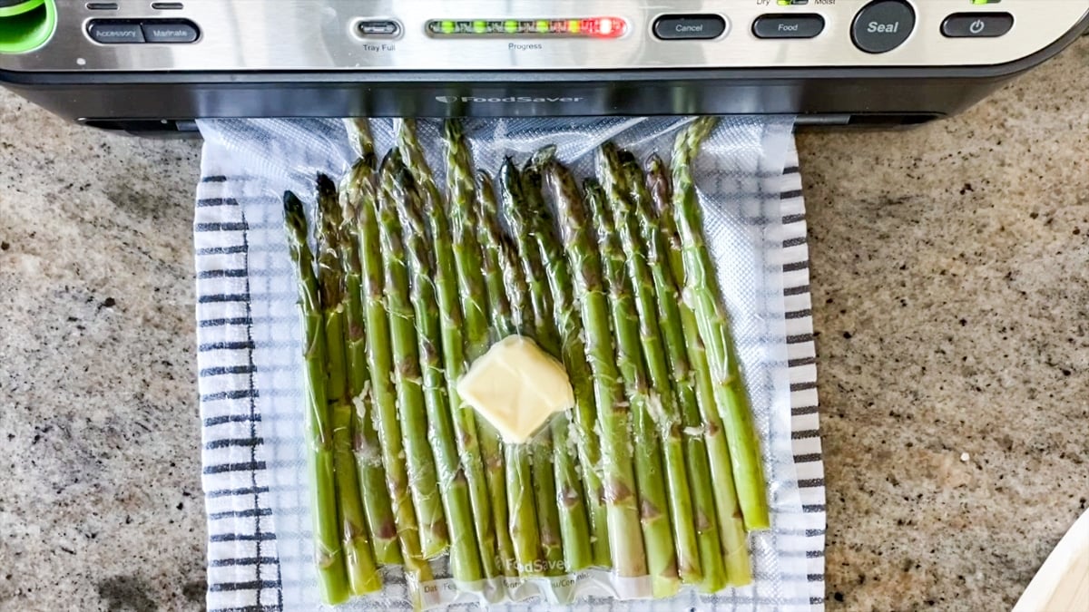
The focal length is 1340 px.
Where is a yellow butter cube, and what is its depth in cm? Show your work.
Location: (516, 388)
Edge pixels: (462, 378), (573, 397)
Size in the image = sqrt((573 - 462)^2 + (397 - 378)^2) = 113 px
Actual size: about 5.0 cm
Distance = focal length * actual size / size in the image = 1340 * 5.0 / 113 = 59.3 cm
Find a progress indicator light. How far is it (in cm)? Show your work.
Location: (529, 28)
Edge pixels: (426, 28), (625, 26)
Size in the image = sqrt((625 - 426)^2 + (28 - 26)^2) = 199 px
Actual size: about 7.4 cm
Distance = focal length * actual size / size in the image = 1340 * 7.4 / 199 = 49.8 cm
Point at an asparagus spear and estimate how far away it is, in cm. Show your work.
Location: (470, 346)
Edge pixels: (447, 121), (490, 575)
Size in the image = sqrt((490 - 447)^2 + (575 - 121)^2) = 456 px
Actual size: about 20.3 cm
Distance = focal length * actual size / size in the image = 1340 * 20.3 / 456 = 59.7 cm
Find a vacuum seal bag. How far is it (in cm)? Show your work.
Location: (445, 309)
Edge pixels: (205, 161), (797, 497)
Size in the image = sqrt((797 - 205)^2 + (497 - 161)^2) = 681 px
Actual size: about 30.5 cm
Distance = focal length * actual size / size in the image = 1340 * 30.5 / 681 = 60.0 cm
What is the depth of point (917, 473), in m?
0.61
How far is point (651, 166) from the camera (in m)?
0.61
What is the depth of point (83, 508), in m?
0.60
